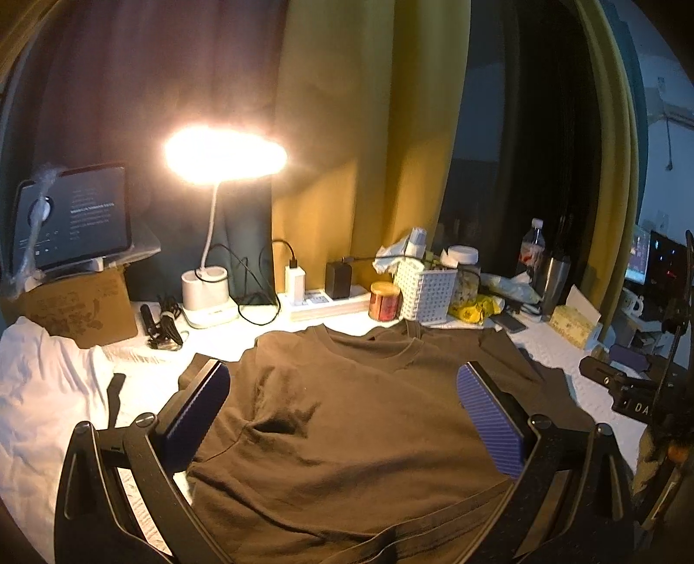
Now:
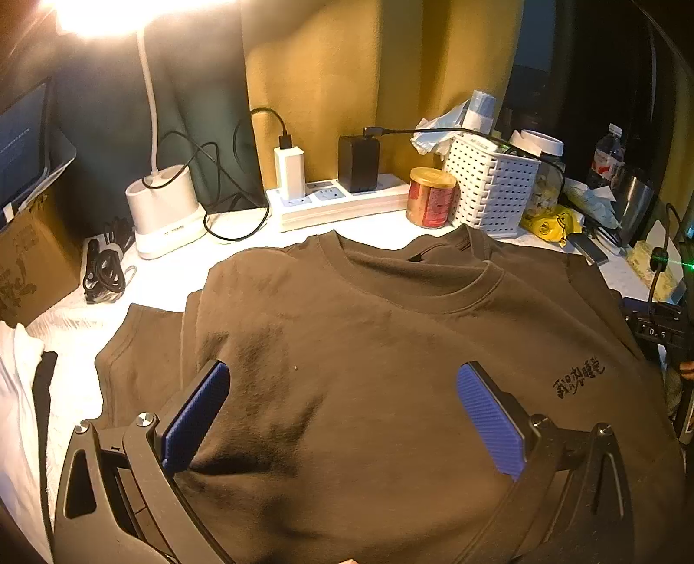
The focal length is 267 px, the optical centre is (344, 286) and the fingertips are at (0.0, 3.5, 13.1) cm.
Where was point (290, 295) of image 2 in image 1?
[300, 354]
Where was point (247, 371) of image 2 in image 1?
[283, 384]
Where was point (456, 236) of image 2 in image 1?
[399, 326]
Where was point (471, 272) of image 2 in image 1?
[403, 344]
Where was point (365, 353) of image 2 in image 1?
[342, 384]
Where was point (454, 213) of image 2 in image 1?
[400, 311]
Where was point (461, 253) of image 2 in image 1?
[401, 335]
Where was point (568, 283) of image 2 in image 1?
[478, 346]
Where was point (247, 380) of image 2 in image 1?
[284, 388]
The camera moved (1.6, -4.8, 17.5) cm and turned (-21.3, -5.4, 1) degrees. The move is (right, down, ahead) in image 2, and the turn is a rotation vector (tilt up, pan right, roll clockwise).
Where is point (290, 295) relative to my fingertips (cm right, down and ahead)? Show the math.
In image 1: (300, 354)
Lens distortion: too large to triangulate
Depth ≈ 20.5 cm
Right of the camera = (x − centre x) × depth ÷ focal length = (290 − 344) × 20.5 ÷ 267 = -4.1 cm
Down from the camera = (y − centre y) × depth ÷ focal length = (295 − 286) × 20.5 ÷ 267 = 0.7 cm
Offset = (right, down, depth) − fingertips = (-4.1, 0.7, 20.5) − (0.0, 3.5, 13.1) = (-4.1, -2.8, 7.4) cm
Would closing now pinch that exact spot? no
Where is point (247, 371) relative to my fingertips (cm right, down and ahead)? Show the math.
In image 1: (283, 384)
Lens distortion: small
With the camera's turn undone = (283, 384) rotated by (21.3, 5.4, -1) degrees = (313, 281)
Disparity in y = 281 − 371 = -90 px
Pixels from centre = 281 − 286 = -5 px
Depth = (focal length × move down − pixels from centre × move ahead) ÷ disparity = (267 × (-4.8) − (-5) × 17.5) ÷ (-90) = (-1281.6 − (-87.5)) ÷ (-90) = -1194.1 ÷ (-90) = 13.3 cm
Right of the camera ≈ -5.3 cm
Down from the camera ≈ 4.6 cm
Offset = (right, down, depth) − fingertips = (-5.3, 4.6, 13.3) − (0.0, 3.5, 13.1) = (-5.3, 1.1, 0.2) cm
Would closing now pinch that exact spot? no
